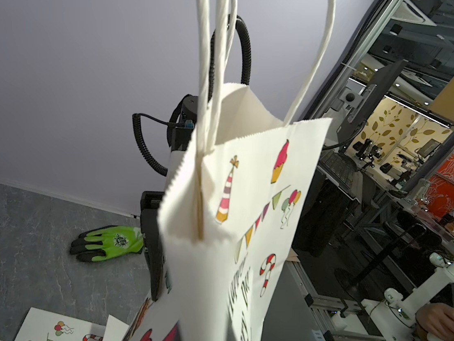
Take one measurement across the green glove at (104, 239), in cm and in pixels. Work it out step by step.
Physical size ≈ 7.9 cm
Edge pixels: (102, 227), (109, 259)
Size in pixels = √((109 − 102)² + (259 − 227)²) = 33 px
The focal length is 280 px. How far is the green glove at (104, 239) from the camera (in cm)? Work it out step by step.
Distance = focal length × physical size ÷ size in pixels = 280 × 7.9 ÷ 33 = 67.0 cm
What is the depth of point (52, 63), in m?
0.63
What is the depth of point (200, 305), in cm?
7.9
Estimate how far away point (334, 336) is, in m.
0.82
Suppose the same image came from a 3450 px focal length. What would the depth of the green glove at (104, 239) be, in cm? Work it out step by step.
Distance = focal length × physical size ÷ size in pixels = 3450 × 7.9 ÷ 33 = 825.9 cm
